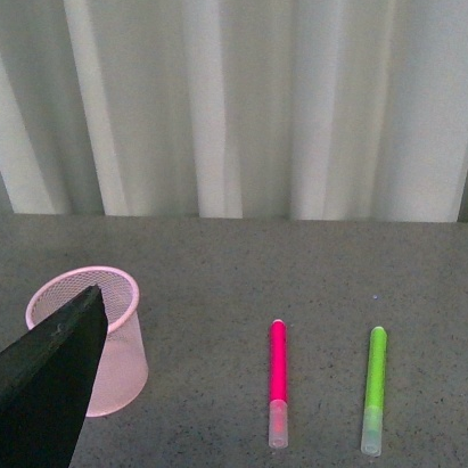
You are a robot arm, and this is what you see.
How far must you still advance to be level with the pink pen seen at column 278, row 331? ~25.2 centimeters
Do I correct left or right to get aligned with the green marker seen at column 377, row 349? Right
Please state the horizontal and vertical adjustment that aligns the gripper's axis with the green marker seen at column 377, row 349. 11.6 centimeters to the right, 27.1 centimeters down
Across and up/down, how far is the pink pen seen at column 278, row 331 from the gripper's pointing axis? 2.2 centimeters to the right, 27.3 centimeters down
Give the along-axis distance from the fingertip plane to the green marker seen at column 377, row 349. ~22.8 centimeters
